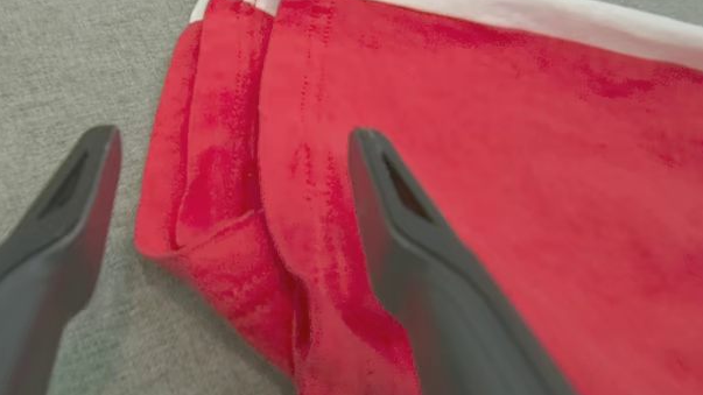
What's the length of the vector from pixel <374, 48> to pixel <561, 72> (mm)? Answer in JSON.

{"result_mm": 68}

What's the length of the vector from pixel <127, 213> to pixel <259, 226> (mm)? Answer in JSON.

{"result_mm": 33}

What's the length of the vector from pixel <428, 26> to pixel <373, 73> (mm)? Answer in JSON.

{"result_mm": 33}

What's the depth to pixel <259, 226> (mm)? Answer in JSON.

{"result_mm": 140}

Relative to the camera, is pixel <373, 73> nearer than pixel <127, 213>? Answer in JSON.

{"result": false}

How far back from the lens is pixel <561, 72> (mm)? Answer in JSON.

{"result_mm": 217}

What's the depth of pixel <526, 133> in this frame (mm)? Answer in JSON.

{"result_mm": 196}

Estimate how far from the lens pixel <374, 48> is. Use mm. Answer in JSON.

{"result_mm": 195}

